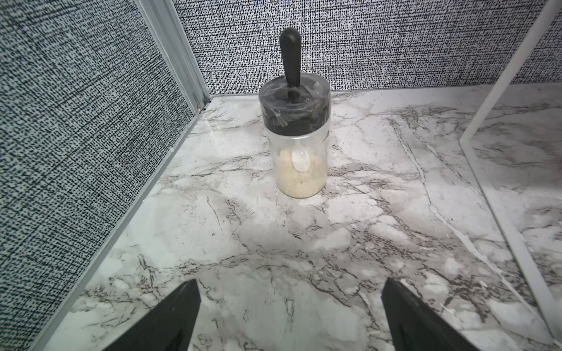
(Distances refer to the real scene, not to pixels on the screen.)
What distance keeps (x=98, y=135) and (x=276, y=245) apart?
0.946ft

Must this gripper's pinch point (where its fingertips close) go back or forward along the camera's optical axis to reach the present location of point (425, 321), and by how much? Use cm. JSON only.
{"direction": "back", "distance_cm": 2.8}

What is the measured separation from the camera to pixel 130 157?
0.30 metres

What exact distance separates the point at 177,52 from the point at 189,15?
0.07 m

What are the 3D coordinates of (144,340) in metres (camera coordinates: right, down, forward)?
(-0.044, 0.047, 0.060)

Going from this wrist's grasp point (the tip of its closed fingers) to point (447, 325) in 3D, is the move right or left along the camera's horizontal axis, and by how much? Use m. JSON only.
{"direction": "right", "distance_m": 0.055}

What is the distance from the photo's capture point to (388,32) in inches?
13.30

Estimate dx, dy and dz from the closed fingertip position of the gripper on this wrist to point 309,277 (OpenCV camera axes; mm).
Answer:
(19, 32, 79)

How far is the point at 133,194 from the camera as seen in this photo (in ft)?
0.97

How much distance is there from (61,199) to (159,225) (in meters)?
0.12

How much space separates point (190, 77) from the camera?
402 millimetres

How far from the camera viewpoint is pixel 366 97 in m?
0.35

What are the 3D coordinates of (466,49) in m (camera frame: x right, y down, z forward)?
(0.308, -0.209, 0.337)

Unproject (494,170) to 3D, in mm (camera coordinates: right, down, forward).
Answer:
(234, -8, 222)

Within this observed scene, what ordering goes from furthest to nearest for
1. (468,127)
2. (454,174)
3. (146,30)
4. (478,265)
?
(146,30)
(468,127)
(454,174)
(478,265)

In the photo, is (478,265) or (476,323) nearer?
(476,323)

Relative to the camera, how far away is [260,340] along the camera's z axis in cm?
15.1

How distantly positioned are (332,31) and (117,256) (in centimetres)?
44.1

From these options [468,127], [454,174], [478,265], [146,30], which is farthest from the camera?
[146,30]

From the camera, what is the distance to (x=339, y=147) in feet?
0.89

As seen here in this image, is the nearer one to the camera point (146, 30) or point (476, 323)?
point (476, 323)

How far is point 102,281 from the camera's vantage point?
7.66 inches

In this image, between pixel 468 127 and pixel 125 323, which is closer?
pixel 125 323

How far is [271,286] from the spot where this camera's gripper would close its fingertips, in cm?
8.8

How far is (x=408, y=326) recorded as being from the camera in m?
0.07

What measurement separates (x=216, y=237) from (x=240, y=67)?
35.0cm

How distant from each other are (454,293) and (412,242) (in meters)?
0.04
